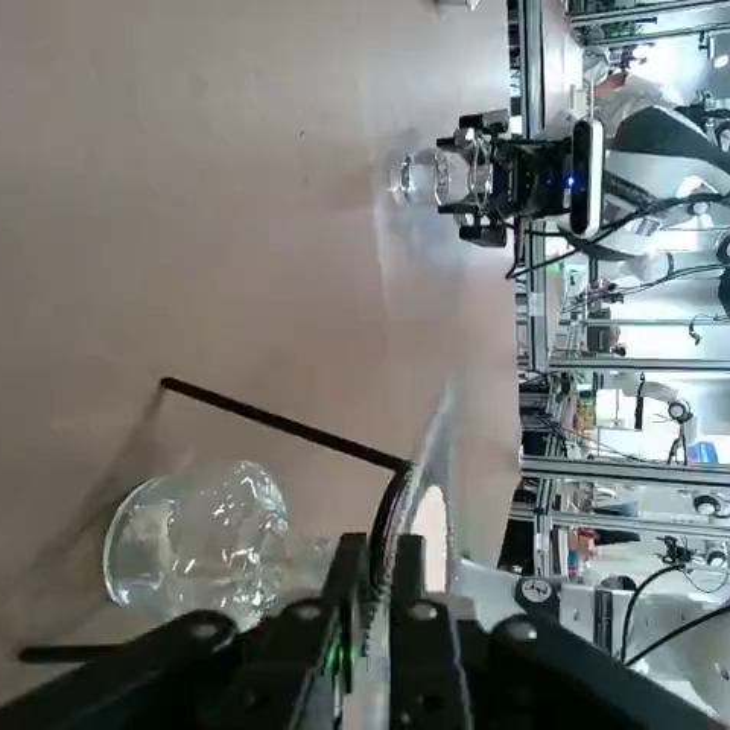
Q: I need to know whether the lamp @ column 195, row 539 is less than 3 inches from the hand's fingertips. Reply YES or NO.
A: NO
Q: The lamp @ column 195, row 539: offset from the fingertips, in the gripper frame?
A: left 3.2 inches, down 1.0 inches, forward 3.0 inches
